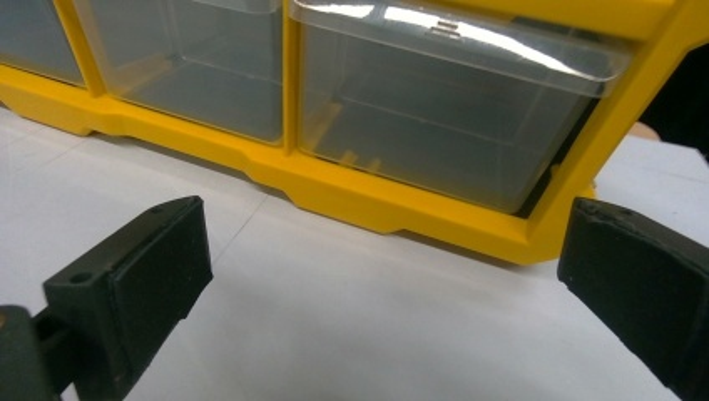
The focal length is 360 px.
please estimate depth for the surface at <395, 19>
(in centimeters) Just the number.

12.3

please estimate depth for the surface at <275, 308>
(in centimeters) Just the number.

15.2

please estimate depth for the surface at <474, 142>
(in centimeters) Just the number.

15.0

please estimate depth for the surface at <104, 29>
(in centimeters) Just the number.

17.7

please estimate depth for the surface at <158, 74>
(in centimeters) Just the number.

18.3

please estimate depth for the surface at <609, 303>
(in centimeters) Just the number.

7.9

